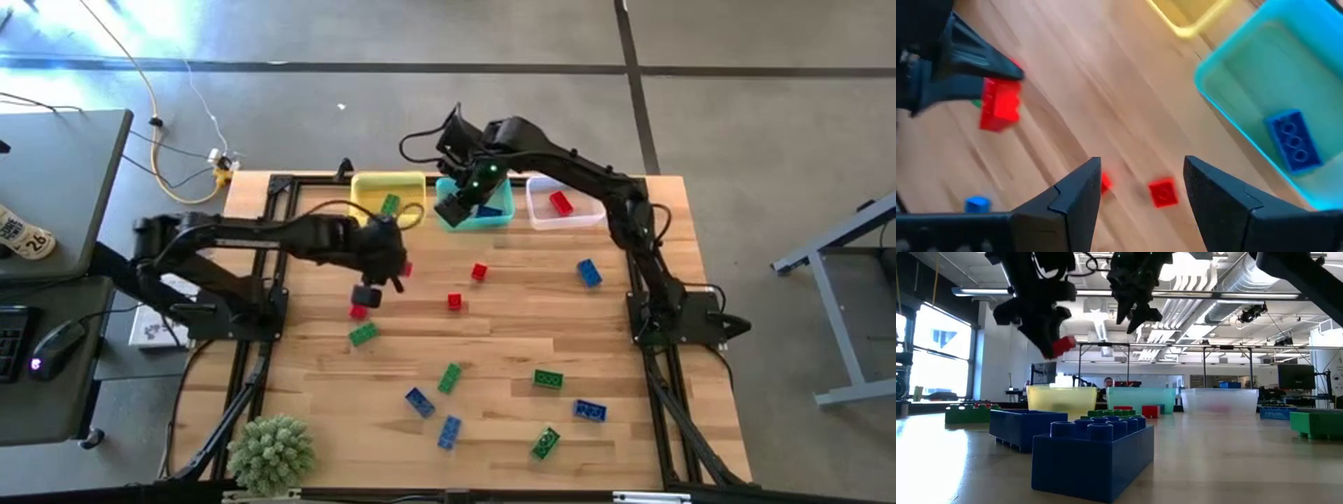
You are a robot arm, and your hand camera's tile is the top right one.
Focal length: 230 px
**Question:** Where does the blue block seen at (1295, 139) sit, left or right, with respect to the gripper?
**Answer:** Easy: right.

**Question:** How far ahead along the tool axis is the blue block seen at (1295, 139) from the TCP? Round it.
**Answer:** Looks like 0.13 m.

